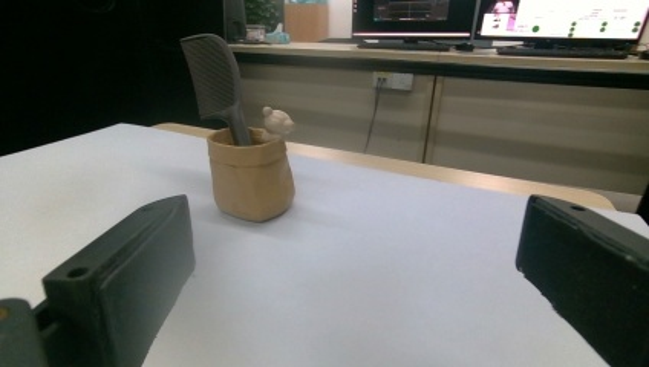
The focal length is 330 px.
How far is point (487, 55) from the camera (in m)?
1.233
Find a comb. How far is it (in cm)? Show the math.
Location: (215, 78)
Edges: (196, 96), (239, 84)
Apparent size = sqrt((239 - 196)^2 + (96 - 84)^2) = 45 px
Real size ≈ 4.7 cm
Distance from the camera = focal length * real size / apparent size = 330 * 4.7 / 45 = 34.5 cm
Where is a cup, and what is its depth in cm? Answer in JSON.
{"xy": [251, 182], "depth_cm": 31.1}
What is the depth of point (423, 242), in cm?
29.9
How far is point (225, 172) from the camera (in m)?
0.315
